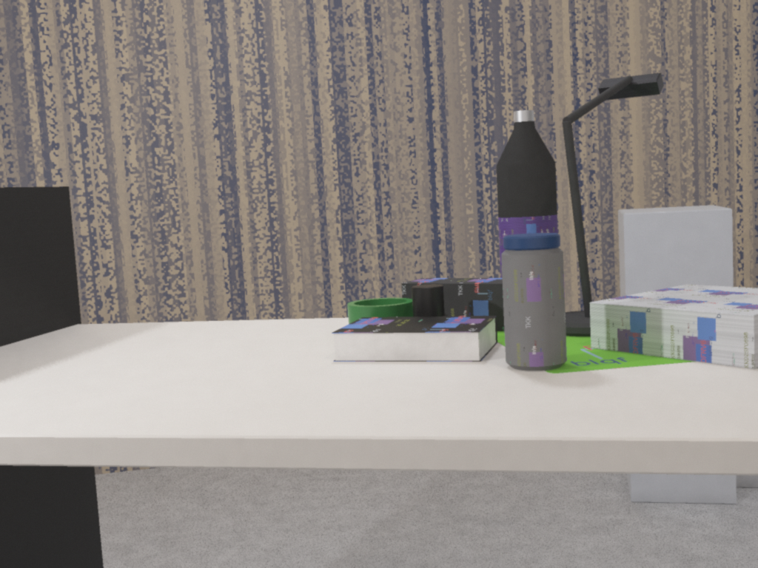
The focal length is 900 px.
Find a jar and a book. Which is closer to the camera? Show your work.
Jar: pixel (534, 302), depth ~ 96.4 cm
Book: pixel (417, 339), depth ~ 106.8 cm
Comparison: 96.4 < 106.8
Answer: jar
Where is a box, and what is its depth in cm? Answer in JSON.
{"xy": [682, 324], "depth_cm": 98.8}
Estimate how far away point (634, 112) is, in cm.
371.0
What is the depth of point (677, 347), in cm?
99.5
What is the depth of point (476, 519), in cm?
274.8
